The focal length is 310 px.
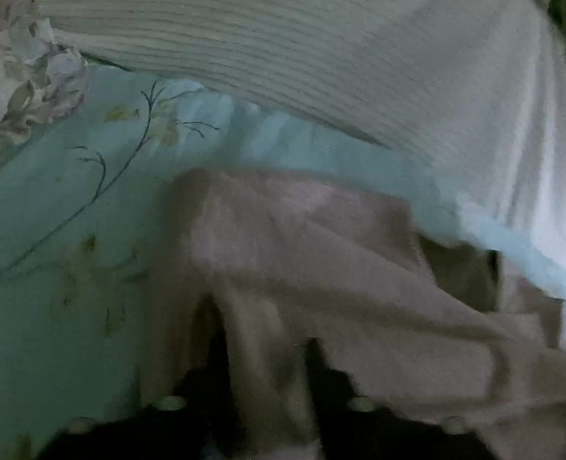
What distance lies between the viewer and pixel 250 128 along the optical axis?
0.845 ft

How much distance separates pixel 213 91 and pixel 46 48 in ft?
0.64

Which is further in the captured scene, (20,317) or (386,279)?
(386,279)

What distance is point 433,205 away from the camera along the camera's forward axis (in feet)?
0.98

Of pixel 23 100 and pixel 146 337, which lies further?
pixel 23 100

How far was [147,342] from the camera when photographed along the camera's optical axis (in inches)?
5.06

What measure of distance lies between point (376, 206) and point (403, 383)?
139mm

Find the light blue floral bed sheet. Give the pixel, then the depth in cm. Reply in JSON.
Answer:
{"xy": [36, 209], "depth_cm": 14.7}

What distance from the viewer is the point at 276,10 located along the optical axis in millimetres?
227

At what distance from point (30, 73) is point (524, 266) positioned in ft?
2.10

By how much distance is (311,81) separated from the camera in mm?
277

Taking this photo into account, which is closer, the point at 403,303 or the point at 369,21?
the point at 403,303

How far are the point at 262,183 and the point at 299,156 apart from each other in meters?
0.07

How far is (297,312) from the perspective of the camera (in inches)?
5.68

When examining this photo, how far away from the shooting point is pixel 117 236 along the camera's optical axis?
159mm

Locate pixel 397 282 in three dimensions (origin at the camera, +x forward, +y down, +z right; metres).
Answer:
(0.178, 0.031, 0.070)

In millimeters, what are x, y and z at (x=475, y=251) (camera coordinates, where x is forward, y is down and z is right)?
(270, 16, 195)

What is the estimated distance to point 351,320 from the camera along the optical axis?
153 mm

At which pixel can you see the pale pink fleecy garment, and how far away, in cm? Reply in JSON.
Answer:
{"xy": [323, 255], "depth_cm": 17.0}
